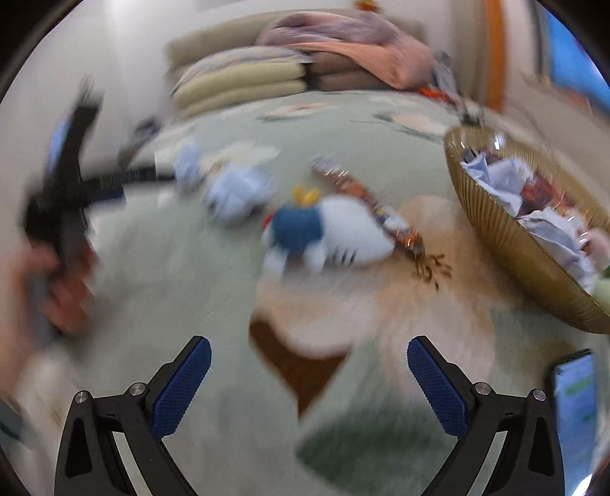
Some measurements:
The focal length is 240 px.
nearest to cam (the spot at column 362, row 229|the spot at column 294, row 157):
the spot at column 362, row 229
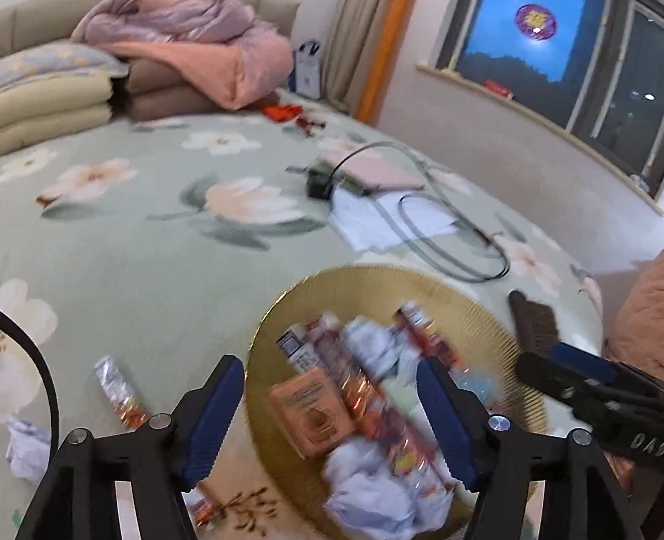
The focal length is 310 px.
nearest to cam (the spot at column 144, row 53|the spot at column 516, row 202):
the spot at column 144, row 53
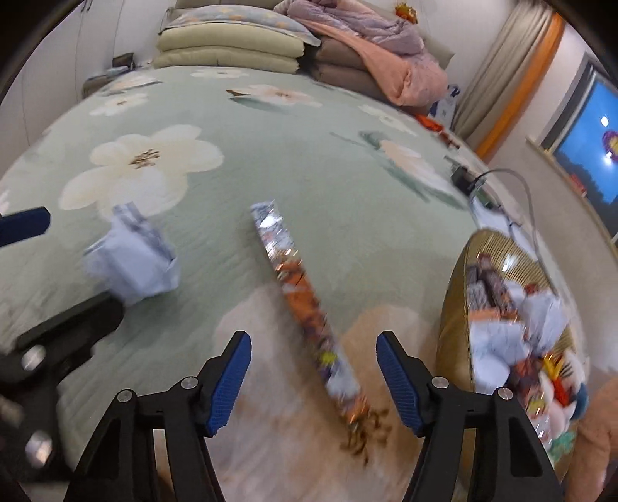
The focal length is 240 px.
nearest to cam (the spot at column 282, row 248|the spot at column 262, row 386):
the spot at column 262, row 386
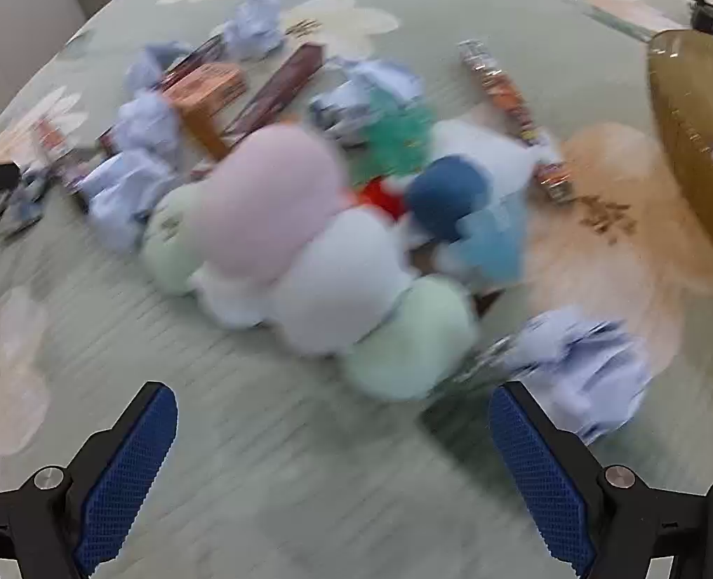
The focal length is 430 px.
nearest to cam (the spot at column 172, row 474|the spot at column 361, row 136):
the spot at column 172, row 474
